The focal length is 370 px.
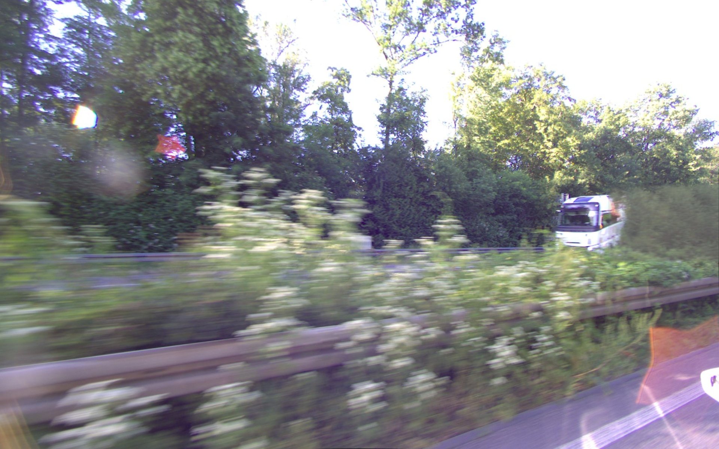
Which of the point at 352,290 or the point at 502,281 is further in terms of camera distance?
the point at 502,281

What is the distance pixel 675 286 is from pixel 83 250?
16670 mm

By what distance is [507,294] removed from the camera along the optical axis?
351 cm

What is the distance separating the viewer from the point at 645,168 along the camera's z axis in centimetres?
4688

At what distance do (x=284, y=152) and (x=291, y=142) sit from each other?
1188 millimetres

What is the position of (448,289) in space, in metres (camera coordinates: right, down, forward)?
(0.71, 0.49, 3.02)

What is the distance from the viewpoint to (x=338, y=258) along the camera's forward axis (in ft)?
10.0

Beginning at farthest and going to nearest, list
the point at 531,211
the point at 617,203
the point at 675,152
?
the point at 675,152, the point at 531,211, the point at 617,203

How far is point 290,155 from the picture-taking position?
19.4 m

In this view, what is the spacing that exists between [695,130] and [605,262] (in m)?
60.4

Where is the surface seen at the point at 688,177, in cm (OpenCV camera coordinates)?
(3753, -545, 4249)

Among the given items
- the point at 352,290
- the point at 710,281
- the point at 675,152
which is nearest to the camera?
the point at 352,290

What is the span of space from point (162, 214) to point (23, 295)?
8.20 m

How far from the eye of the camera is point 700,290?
6.37 meters

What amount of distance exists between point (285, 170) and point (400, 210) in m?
7.57

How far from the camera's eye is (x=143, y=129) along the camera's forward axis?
22473 millimetres

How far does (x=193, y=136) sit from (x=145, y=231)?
6.79 meters

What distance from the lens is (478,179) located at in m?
28.7

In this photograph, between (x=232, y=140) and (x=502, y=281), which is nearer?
(x=502, y=281)

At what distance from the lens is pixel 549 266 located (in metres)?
3.99

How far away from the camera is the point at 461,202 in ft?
88.8

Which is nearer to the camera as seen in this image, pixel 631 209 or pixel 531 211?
pixel 631 209

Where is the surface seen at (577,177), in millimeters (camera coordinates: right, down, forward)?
(19606, -4367, 33601)
